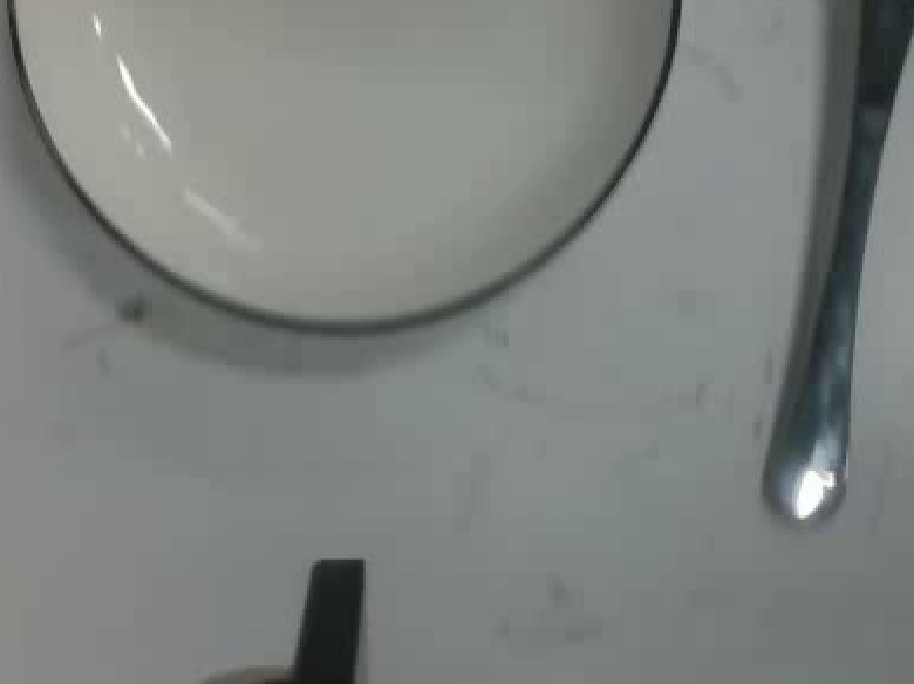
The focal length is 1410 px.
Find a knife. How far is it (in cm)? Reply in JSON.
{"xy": [868, 139], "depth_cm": 41.3}
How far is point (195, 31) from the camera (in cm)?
41.8
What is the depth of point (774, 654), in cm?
43.6
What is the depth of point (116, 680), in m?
0.45
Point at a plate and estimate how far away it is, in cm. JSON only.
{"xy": [343, 45], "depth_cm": 41.8}
